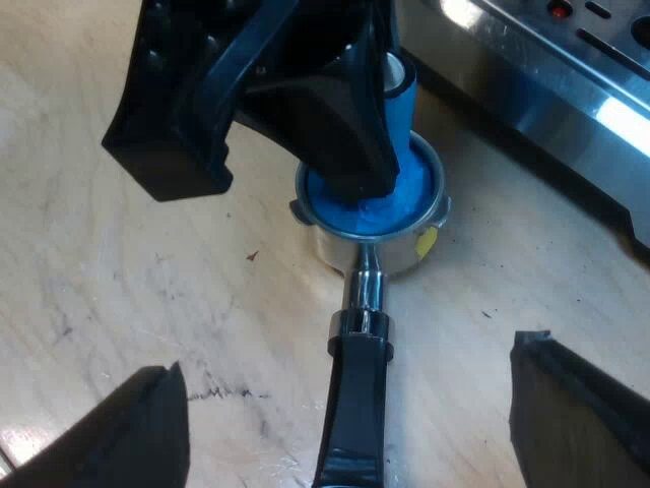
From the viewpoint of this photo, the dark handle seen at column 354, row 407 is 8.7 in away.
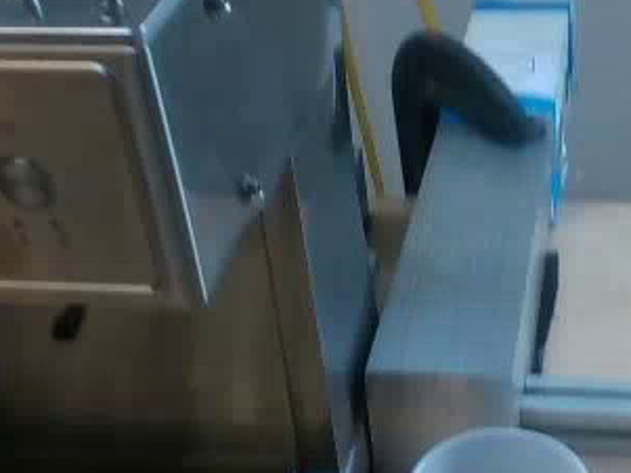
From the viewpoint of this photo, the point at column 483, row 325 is 26.4 in away.
